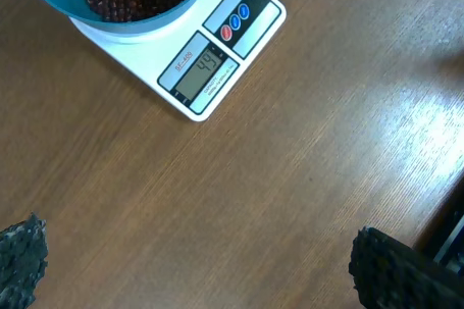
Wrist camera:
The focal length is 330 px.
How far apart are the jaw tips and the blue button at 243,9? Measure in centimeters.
28.9 cm

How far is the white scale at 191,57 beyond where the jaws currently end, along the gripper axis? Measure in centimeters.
25.6 cm

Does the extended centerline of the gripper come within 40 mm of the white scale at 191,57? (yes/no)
yes

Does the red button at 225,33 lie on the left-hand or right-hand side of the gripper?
right

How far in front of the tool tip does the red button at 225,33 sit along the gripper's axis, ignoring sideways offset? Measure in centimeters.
27.2 cm

